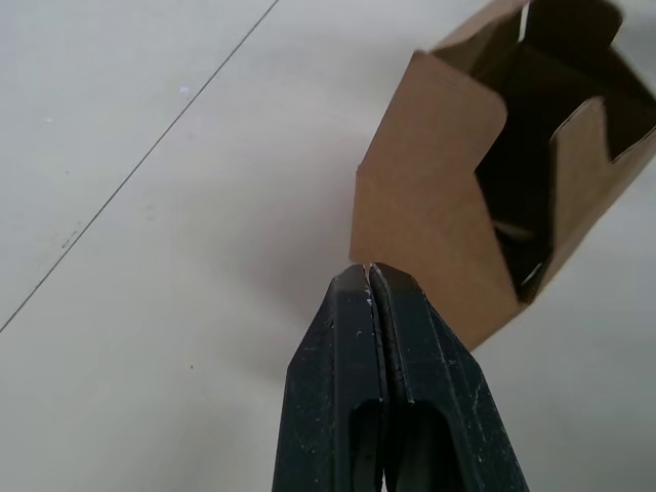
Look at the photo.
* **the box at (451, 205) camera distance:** 0.11 meters
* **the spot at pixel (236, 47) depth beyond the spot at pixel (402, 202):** 0.16 meters
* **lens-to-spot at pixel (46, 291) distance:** 0.19 meters
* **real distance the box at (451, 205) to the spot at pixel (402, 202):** 0.02 meters
